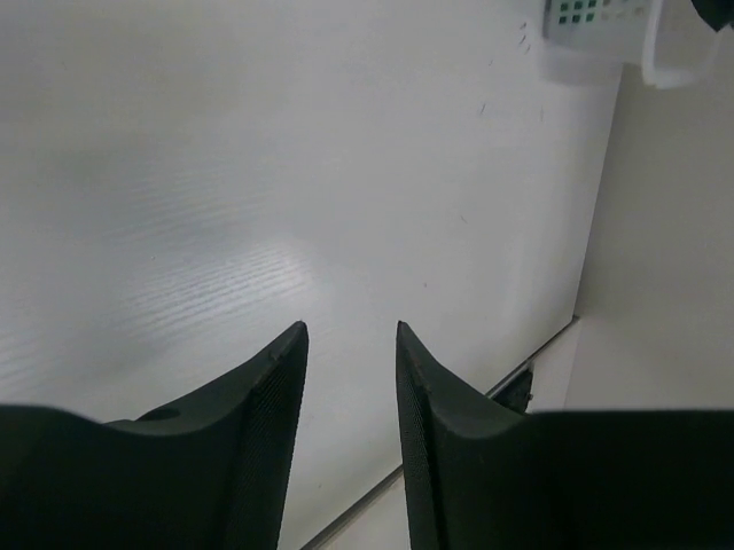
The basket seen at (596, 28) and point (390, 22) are 217 mm apart.
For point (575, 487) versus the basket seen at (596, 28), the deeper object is the basket seen at (596, 28).
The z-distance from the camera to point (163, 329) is 230 mm.
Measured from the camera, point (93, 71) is 177 mm away.
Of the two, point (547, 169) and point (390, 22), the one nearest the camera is point (390, 22).
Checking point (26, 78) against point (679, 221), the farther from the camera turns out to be point (679, 221).
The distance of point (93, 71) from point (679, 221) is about 710 mm.
